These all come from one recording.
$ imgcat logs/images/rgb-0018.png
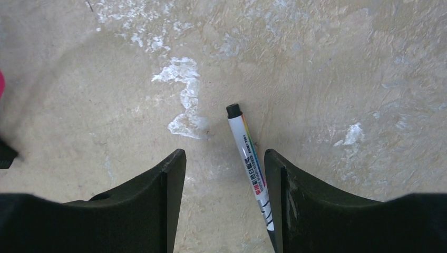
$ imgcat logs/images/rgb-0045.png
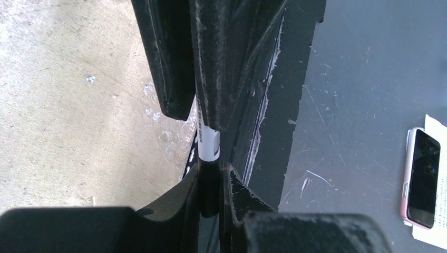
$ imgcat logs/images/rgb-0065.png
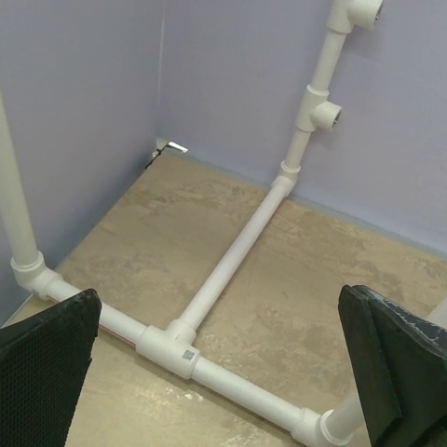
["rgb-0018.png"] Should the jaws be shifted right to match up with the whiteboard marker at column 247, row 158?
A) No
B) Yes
B)
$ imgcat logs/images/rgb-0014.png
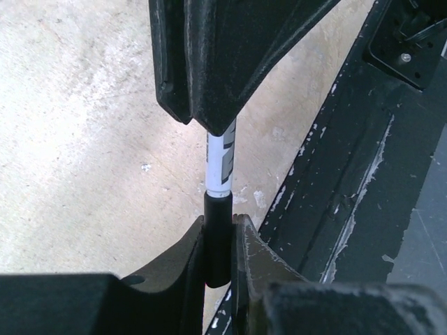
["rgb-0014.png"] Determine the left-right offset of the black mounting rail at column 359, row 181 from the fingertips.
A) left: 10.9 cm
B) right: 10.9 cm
B)
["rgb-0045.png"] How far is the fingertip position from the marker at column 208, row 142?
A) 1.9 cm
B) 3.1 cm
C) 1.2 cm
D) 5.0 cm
D)
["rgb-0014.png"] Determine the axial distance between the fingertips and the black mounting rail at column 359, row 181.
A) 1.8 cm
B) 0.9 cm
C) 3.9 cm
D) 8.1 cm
D)
